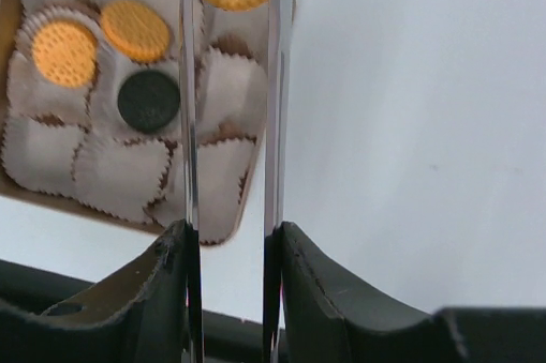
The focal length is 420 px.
If detections are sorted by top-left-origin y in descending order, which comes first, the black cookie at 149,97 or the round orange cookie at 134,29?

The black cookie.

After rotating the picture half a turn, is the black cookie at 149,97 on the left or right of the orange flower cookie at 63,47?

Left.

In a mirrored, selfie-style preview of this shot, which way from the orange flower cookie at 63,47 is the black cookie at 149,97: left or right?

Left.

To set a cup down as far from the round orange cookie at 134,29 as possible, which side of the image should it go on, left or right?

Right.

If the camera turned away from the round orange cookie at 134,29 by mistake, from which edge of the view would the round orange cookie at 134,29 leave, left or right?

Left.

